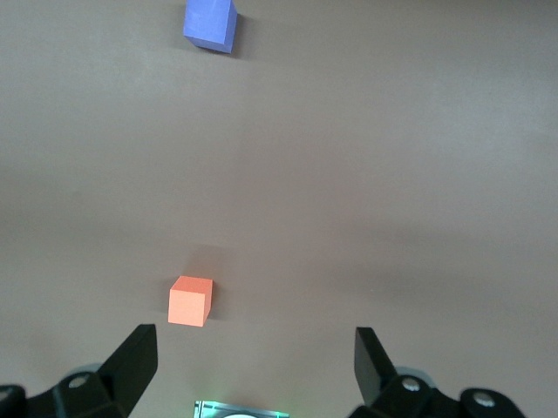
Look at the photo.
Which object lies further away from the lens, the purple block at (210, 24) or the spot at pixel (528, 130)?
the spot at pixel (528, 130)
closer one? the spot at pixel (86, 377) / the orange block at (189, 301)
the spot at pixel (86, 377)
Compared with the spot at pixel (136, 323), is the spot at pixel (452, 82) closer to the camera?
yes
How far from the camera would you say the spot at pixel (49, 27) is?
52.5 cm
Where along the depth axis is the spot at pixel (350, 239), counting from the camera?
59.8 cm
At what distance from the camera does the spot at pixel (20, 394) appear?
11.6 cm
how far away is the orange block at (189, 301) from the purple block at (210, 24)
42.9 cm
